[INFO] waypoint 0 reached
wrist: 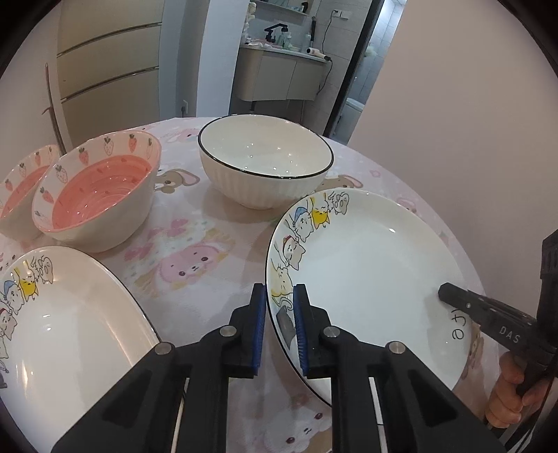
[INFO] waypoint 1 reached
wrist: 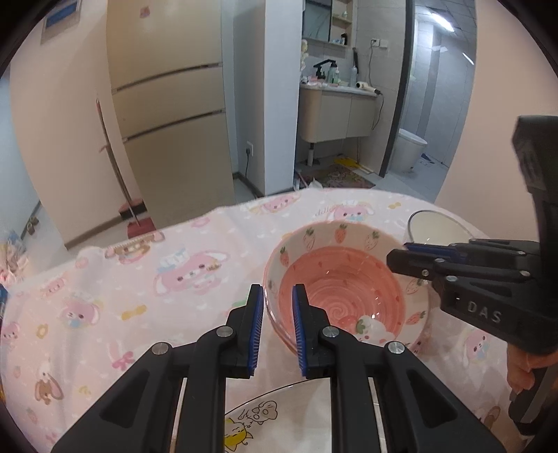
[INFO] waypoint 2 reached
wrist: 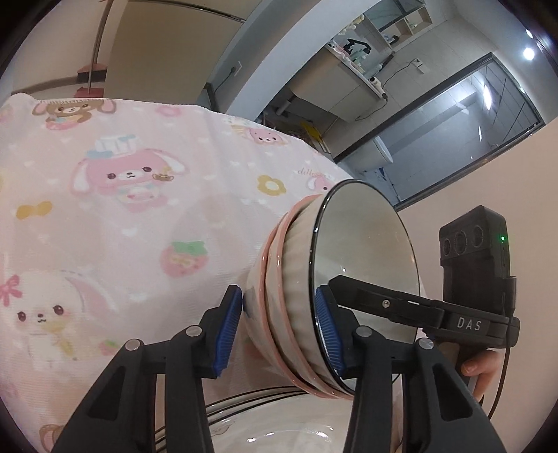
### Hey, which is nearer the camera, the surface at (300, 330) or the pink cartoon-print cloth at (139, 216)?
It looks like the surface at (300, 330) is nearer.

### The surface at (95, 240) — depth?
It's about 3.7 inches away.

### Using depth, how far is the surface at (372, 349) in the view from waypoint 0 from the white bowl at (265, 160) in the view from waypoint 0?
Somewhere around 7.8 inches.

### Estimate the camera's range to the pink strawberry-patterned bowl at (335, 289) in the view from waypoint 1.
About 7.3 inches.

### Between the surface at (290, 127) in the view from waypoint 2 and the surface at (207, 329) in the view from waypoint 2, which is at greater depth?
The surface at (290, 127) in the view from waypoint 2 is the more distant one.

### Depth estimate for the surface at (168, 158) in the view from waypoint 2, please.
The camera is 5.9 inches from the surface at (168, 158) in the view from waypoint 2.

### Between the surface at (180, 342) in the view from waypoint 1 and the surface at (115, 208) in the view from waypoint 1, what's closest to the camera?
The surface at (180, 342) in the view from waypoint 1 sits closer.

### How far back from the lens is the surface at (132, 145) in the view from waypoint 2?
5.2 inches from the camera.

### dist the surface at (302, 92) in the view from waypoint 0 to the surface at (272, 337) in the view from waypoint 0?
It's about 72.3 inches.

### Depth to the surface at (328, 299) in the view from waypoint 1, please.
Around 7.1 inches.

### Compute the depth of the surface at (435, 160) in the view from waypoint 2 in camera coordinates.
Maybe 98.5 inches.

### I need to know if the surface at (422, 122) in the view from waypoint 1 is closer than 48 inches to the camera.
nope

